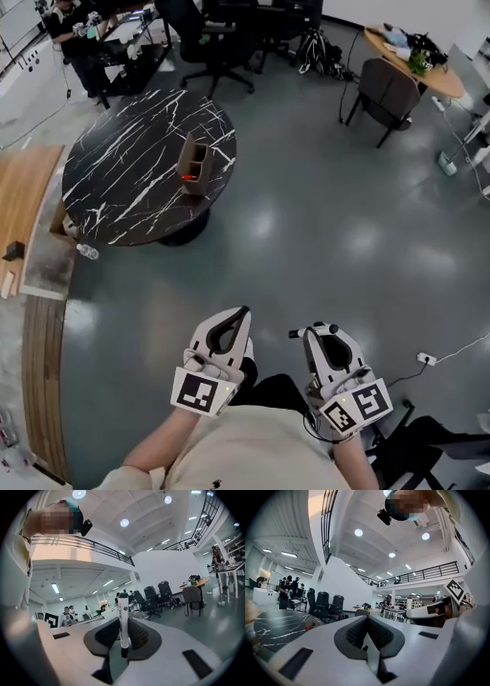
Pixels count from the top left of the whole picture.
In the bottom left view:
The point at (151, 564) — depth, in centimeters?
335 centimeters

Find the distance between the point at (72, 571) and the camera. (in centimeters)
177 centimeters

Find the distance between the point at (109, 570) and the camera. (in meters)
2.67 meters

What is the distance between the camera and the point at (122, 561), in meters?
2.96 meters

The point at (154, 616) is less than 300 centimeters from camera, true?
Yes

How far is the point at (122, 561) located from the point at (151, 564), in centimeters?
187 centimeters

